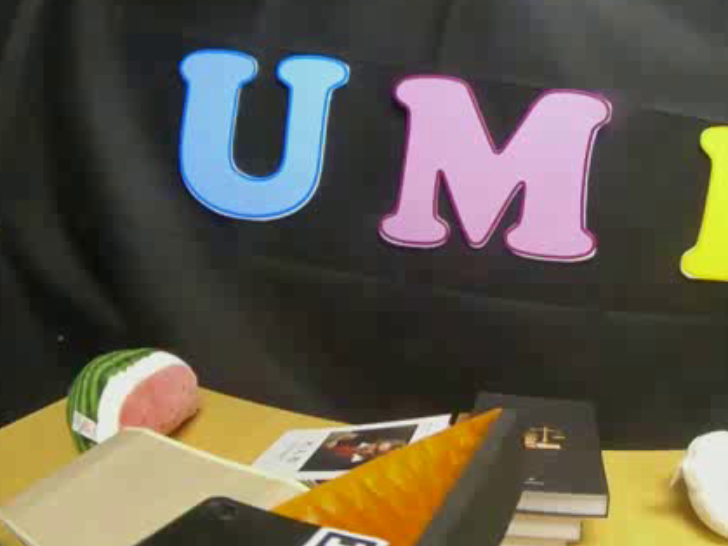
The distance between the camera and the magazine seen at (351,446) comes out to 69.3 cm.
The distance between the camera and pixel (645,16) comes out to 79.9 cm.
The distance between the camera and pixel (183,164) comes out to 101.4 cm.
